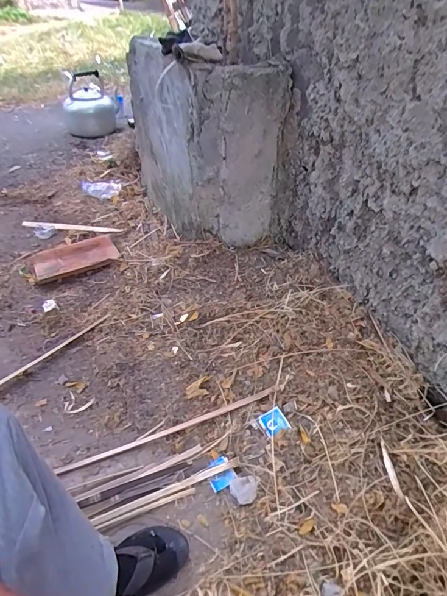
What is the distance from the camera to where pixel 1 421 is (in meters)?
0.445

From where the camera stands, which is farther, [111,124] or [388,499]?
[111,124]

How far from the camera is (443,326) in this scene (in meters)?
0.941

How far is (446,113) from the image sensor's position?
2.604 ft

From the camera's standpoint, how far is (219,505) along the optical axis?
832 mm

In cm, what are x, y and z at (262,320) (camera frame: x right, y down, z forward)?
(11.2, 6.6, 114.4)

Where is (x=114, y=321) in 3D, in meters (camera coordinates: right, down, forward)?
(-0.335, 0.072, 1.221)

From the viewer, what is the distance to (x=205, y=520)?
81.1 cm

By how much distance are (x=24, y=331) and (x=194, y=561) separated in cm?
83.3

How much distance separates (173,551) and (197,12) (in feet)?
5.560

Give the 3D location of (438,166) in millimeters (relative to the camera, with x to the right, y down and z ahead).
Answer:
(457, -280, 841)

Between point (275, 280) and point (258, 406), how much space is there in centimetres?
42.5

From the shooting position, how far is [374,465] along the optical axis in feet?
2.799

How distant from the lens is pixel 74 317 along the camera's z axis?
1264 mm

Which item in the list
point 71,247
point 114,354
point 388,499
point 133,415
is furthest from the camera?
point 71,247

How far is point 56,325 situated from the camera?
4.066 ft

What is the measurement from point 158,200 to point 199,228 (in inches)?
13.98

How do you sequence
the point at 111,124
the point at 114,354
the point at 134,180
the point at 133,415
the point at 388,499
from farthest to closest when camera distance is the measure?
the point at 111,124 → the point at 134,180 → the point at 114,354 → the point at 133,415 → the point at 388,499

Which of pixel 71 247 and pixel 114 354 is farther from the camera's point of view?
pixel 71 247

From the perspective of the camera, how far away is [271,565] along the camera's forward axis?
2.428 ft

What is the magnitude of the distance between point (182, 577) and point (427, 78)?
1.081 meters

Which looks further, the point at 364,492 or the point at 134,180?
the point at 134,180

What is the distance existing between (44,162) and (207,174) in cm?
122.3
